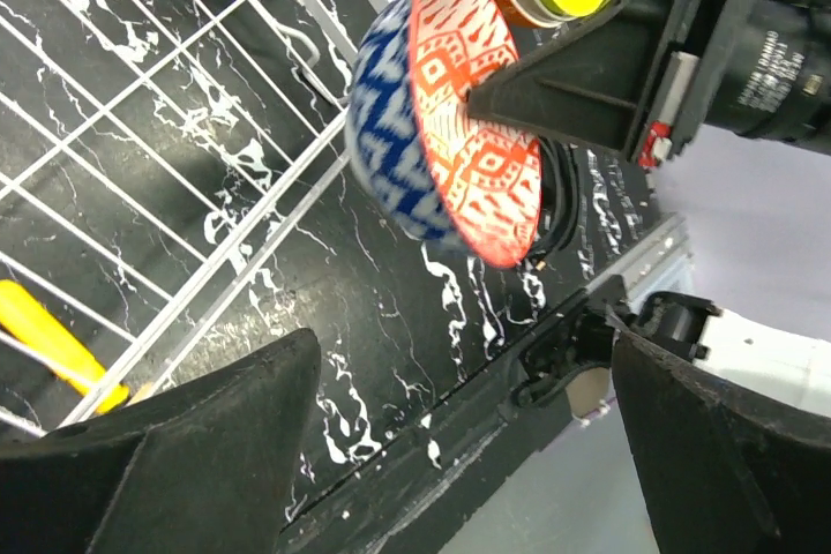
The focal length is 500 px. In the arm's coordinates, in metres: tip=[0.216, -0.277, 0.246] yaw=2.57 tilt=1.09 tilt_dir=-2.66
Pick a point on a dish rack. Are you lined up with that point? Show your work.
Dish rack: pixel (238, 224)
Spot straight below the gripper: (220, 308)
Gap right in the picture ~ 0.011 m
Gap up in the picture ~ 0.055 m
Picture right, in the arm's axes = (cos(yaw), sin(yaw)) = (cos(2.57), sin(2.57)) = (-0.841, 0.541)
Picture up, in the arm's axes = (-sin(yaw), cos(yaw)) = (-0.541, -0.841)
Move = gap right * picture right + gap up * picture up = 0.011 * (-0.841, 0.541) + 0.055 * (-0.541, -0.841) = (-0.039, -0.040) m
Goal = tip + move = (0.216, -0.277) + (-0.039, -0.040) = (0.177, -0.317) m
Length of the move = sqrt((-0.039)**2 + (-0.040)**2) = 0.056 m
Lined up (within 0.02 m)? 0.056 >= 0.02, so no
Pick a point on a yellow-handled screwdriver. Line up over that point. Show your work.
Yellow-handled screwdriver: pixel (21, 314)
Spot straight below the gripper: (220, 308)
Gap right in the picture ~ -0.095 m
Gap up in the picture ~ 0.000 m
Picture right, in the arm's axes = (cos(yaw), sin(yaw)) = (cos(2.57), sin(2.57)) = (-0.841, 0.541)
Picture up, in the arm's axes = (-sin(yaw), cos(yaw)) = (-0.541, -0.841)
Move = gap right * picture right + gap up * picture up = -0.095 * (-0.841, 0.541) + 0.000 * (-0.541, -0.841) = (0.080, -0.051) m
Goal = tip + move = (0.216, -0.277) + (0.080, -0.051) = (0.296, -0.328) m
Length of the move = sqrt(0.080**2 + (-0.051)**2) = 0.095 m
Lined up to begin with (within 0.02 m)? 0.095 >= 0.02, so no
